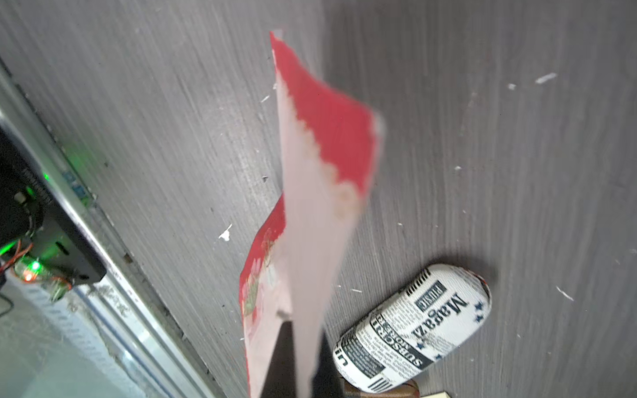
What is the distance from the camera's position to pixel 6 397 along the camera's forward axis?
1.349 feet

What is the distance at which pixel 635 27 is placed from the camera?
0.16 m

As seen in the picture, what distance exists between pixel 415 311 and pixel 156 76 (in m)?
0.25

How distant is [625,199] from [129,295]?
16.27 inches

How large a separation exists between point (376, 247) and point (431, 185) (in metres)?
0.06

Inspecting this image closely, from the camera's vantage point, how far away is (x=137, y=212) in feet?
0.76

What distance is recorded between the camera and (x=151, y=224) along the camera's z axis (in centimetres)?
23.9

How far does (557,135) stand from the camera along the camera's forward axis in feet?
0.64

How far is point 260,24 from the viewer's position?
0.16 m

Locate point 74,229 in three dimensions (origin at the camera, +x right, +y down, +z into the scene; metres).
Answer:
(-0.209, 0.024, 0.239)

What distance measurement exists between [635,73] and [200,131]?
0.850 feet

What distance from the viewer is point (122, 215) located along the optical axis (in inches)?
9.25

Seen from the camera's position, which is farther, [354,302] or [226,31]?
[354,302]

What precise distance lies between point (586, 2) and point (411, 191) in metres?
0.13

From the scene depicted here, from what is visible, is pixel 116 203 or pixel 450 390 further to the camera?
pixel 450 390

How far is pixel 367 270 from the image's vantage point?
0.26 meters

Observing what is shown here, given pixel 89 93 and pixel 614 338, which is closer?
pixel 89 93

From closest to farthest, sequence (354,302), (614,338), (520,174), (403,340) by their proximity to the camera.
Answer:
1. (520,174)
2. (403,340)
3. (354,302)
4. (614,338)

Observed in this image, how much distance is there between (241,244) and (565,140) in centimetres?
23.8

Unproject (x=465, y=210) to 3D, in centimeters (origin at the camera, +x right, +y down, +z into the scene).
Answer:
(10.6, 0.7, 22.5)

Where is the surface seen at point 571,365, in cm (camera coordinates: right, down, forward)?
(24.9, 15.3, 32.7)

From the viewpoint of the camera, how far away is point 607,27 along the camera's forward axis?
16.0cm

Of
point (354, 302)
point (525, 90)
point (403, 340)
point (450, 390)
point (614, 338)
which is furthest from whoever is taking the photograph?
point (450, 390)
